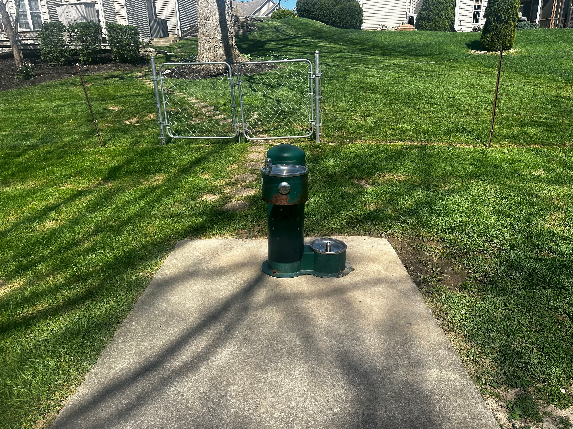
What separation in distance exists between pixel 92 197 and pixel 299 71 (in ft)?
32.1

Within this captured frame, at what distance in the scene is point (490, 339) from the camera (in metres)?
2.70

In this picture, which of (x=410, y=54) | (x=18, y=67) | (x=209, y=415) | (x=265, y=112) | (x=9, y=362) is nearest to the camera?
(x=209, y=415)

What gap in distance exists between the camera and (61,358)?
8.52 ft

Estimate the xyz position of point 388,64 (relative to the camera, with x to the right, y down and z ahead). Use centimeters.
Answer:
(371, -544, 1527)

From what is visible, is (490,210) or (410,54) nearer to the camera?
(490,210)

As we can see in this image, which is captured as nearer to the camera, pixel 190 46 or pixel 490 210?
pixel 490 210

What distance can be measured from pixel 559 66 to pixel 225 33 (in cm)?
1136

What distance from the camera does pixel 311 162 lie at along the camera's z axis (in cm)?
666

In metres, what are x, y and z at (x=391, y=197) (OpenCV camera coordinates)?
(1.28, -0.21, 5.16)

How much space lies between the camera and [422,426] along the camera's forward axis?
2.07 meters

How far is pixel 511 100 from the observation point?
34.0 feet

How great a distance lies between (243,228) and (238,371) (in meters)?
2.25

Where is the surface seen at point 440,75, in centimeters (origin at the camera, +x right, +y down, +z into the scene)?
(494, -447, 1350)

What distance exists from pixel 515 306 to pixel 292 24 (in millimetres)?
25896

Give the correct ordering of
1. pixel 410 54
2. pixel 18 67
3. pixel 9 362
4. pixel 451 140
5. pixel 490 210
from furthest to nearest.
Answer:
pixel 410 54
pixel 18 67
pixel 451 140
pixel 490 210
pixel 9 362

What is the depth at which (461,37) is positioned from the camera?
1991cm

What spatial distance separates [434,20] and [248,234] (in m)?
27.0

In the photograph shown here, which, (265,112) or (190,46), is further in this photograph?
(190,46)

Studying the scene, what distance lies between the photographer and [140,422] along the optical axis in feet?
6.95

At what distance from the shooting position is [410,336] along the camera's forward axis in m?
2.71

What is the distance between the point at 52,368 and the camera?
99.0 inches

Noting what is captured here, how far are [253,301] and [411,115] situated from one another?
7457mm
